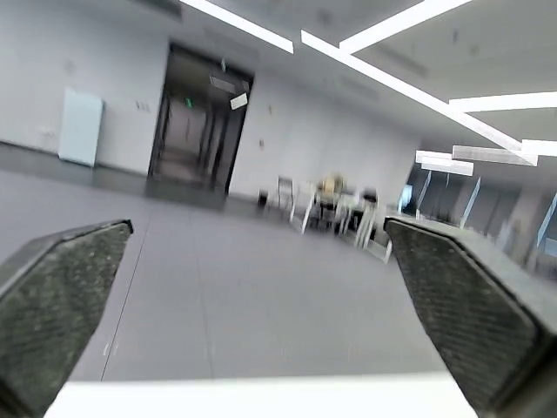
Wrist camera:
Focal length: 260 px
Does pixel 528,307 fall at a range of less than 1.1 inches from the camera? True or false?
False.
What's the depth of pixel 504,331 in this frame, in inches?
Approximately 2.6 inches.
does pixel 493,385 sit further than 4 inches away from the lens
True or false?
False.
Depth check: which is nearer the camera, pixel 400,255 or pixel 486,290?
Pixel 486,290.
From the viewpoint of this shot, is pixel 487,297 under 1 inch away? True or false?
False.
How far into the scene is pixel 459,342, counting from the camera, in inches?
Approximately 2.9 inches.
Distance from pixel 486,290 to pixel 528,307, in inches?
Approximately 0.3 inches.
